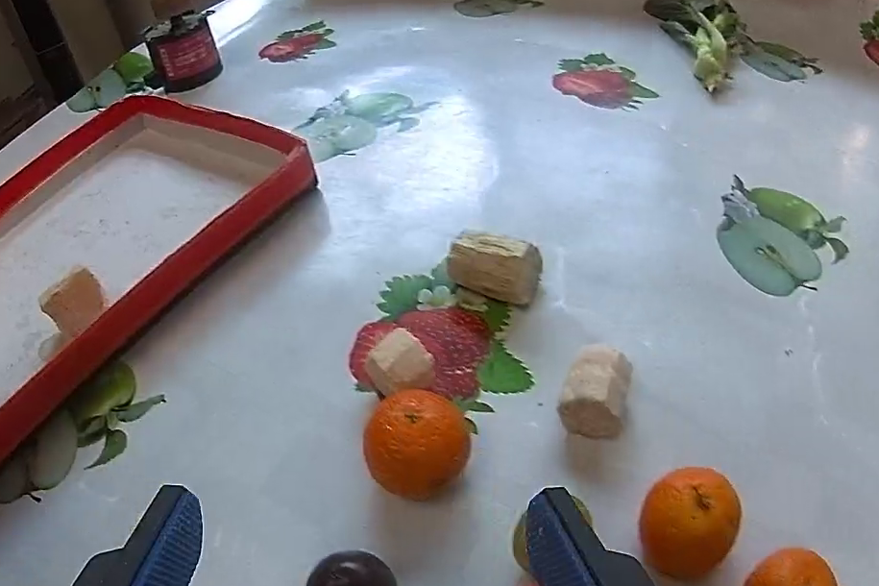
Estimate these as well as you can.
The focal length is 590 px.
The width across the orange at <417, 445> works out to 34 mm.
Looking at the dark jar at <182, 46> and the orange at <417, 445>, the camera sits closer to the orange.
